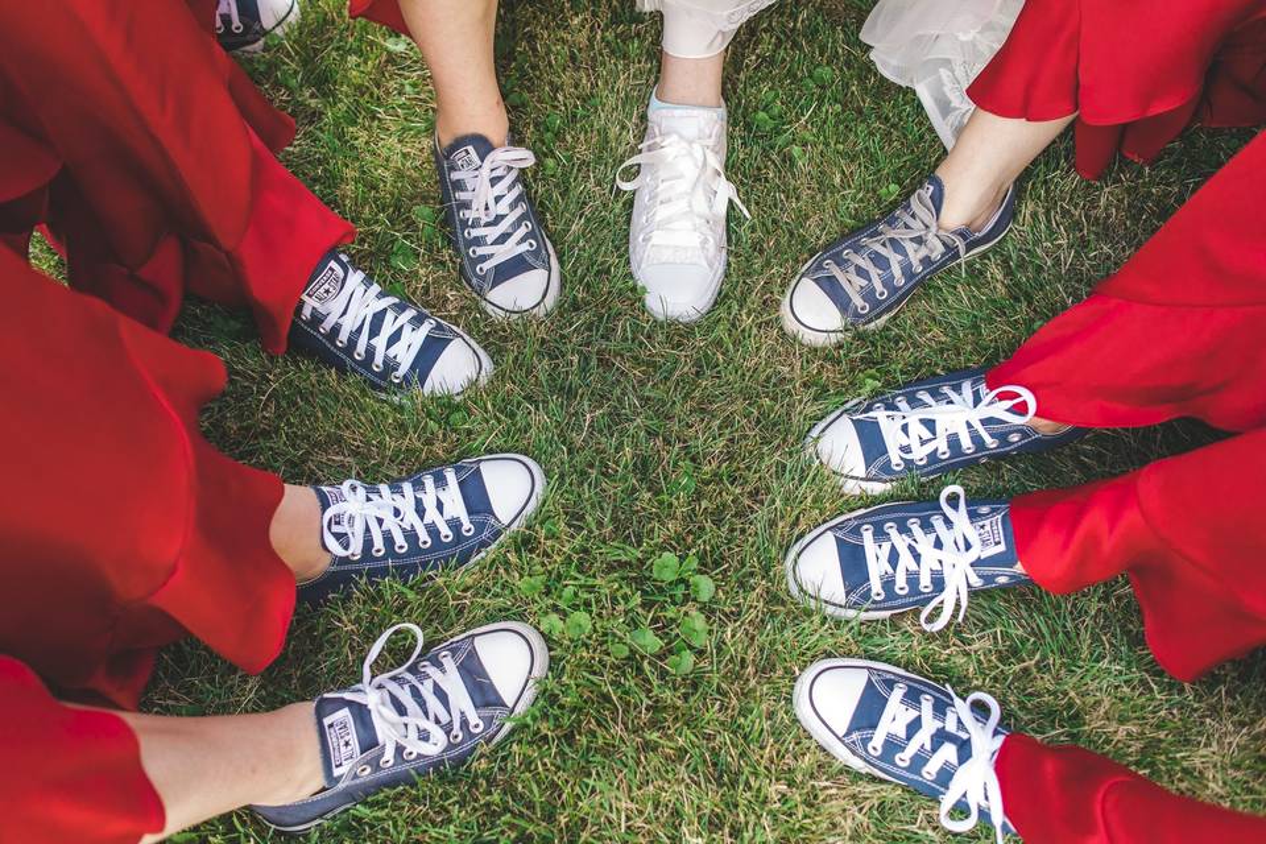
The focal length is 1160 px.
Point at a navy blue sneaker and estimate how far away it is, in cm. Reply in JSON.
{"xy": [417, 716], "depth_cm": 89.2}
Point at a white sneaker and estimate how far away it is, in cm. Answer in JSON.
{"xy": [679, 211], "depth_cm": 103.8}
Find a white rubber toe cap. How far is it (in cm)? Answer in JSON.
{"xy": [512, 660], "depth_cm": 92.2}
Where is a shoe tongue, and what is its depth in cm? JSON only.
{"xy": [343, 736], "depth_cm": 85.9}
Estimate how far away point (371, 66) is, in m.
1.134
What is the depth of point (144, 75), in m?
0.775
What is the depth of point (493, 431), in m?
0.999
